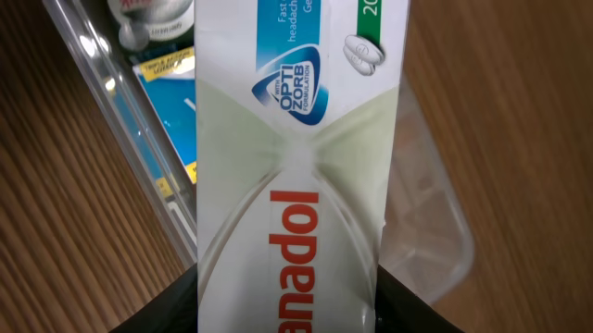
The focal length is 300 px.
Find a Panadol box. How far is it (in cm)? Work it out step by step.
Position in the image: (299, 56)
Edges: (198, 166), (388, 166)
Size in pixels = 388 - 198 = 190 px
Physical size ≈ 4.7 cm
Distance from the camera = focal length × physical size / size in pixels = 300 × 4.7 / 190 = 7.4 cm
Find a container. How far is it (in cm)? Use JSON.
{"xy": [427, 244], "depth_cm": 27.1}
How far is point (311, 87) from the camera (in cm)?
7.2
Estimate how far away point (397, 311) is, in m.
0.07
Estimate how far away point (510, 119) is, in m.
0.30
